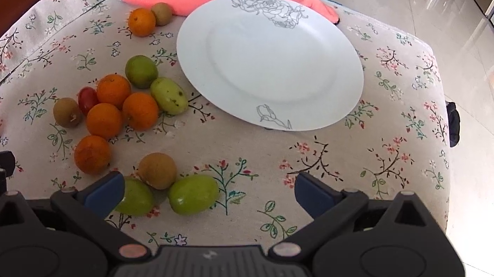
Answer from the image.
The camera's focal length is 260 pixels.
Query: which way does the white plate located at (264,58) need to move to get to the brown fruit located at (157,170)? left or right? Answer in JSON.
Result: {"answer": "left"}
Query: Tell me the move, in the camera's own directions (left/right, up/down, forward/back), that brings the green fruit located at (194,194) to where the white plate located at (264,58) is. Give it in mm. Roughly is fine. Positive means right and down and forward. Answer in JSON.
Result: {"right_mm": 69, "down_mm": -113, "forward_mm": 100}
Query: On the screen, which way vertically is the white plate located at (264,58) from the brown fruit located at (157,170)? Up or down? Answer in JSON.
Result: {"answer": "up"}
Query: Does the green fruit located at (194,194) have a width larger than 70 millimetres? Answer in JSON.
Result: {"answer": false}
